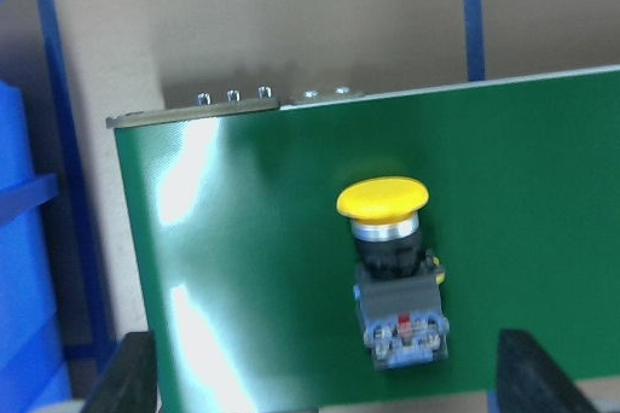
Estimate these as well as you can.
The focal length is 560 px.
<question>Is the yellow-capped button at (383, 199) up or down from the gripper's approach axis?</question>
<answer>up</answer>
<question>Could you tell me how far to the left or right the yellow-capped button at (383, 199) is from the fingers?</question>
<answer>0.030m to the right</answer>
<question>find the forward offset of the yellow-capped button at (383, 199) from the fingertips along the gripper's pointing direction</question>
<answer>0.094m</answer>
